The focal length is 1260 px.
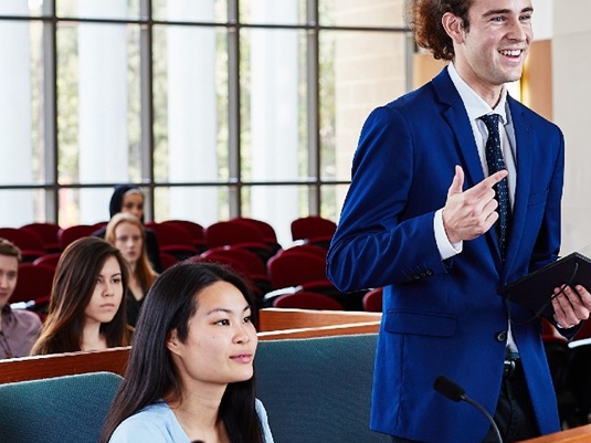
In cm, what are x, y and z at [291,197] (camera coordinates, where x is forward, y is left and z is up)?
(1321, 5, 25)

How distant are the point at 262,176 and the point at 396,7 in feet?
7.93

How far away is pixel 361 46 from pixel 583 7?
144 inches

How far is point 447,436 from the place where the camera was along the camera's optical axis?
2150 millimetres

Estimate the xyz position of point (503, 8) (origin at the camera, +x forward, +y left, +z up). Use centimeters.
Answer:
(222, -37, 38)

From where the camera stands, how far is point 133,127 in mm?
12544

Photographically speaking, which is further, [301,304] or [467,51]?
[301,304]

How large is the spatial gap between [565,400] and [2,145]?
773 centimetres

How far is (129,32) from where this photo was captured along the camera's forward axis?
41.0 feet

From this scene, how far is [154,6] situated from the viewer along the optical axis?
41.3ft

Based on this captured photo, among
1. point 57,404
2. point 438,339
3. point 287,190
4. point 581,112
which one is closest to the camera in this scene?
point 438,339

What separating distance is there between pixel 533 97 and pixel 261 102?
10.3 ft

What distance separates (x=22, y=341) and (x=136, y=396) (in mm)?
2814

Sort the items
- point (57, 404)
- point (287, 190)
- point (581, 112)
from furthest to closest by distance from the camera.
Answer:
point (287, 190)
point (581, 112)
point (57, 404)

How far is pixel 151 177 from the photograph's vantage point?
41.0 ft

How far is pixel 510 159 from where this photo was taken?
2.31 m

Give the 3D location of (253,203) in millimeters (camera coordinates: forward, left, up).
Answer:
(13036, 433, 182)

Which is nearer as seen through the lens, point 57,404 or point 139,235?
point 57,404

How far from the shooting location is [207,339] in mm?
2439

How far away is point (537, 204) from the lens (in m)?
2.30

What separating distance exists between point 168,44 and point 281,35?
122 cm

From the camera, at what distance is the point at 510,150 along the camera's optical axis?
2.32 meters
